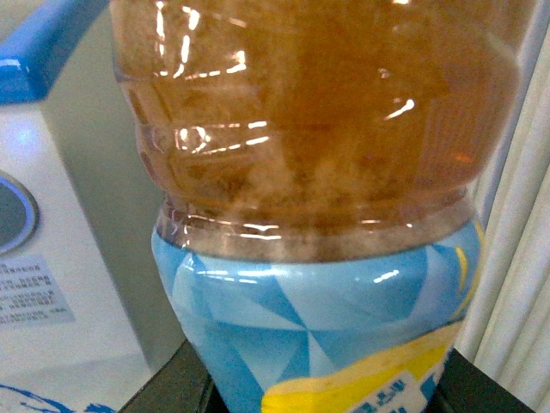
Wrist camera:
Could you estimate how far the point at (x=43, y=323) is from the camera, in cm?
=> about 24.6 cm
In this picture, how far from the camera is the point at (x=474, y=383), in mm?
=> about 64 mm
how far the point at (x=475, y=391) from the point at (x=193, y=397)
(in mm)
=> about 51 mm
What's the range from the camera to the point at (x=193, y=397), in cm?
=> about 6.1 cm
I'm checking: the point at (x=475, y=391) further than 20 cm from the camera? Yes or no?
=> no
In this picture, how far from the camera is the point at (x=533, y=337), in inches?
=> about 14.7 in
